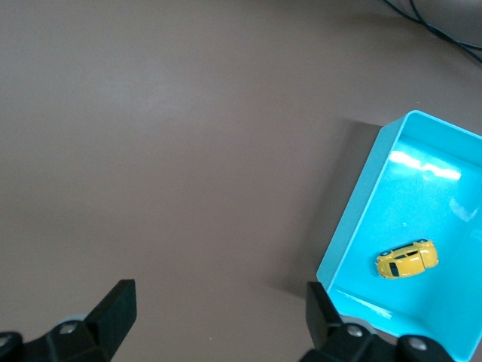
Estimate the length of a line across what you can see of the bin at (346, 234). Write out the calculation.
True span ≈ 32.1 cm
Edges: (388, 333), (465, 130)
Span in pixels = √((465 − 388)² + (333 − 130)²) = 217 px
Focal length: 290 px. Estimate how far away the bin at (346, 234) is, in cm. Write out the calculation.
Depth = focal length × true span ÷ span in pixels = 290 × 32.1 ÷ 217 = 42.9 cm
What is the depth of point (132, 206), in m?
0.54
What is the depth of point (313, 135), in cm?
52.6
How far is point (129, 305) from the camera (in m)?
0.14
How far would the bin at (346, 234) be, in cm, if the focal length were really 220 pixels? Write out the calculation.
Depth = focal length × true span ÷ span in pixels = 220 × 32.1 ÷ 217 = 32.5 cm
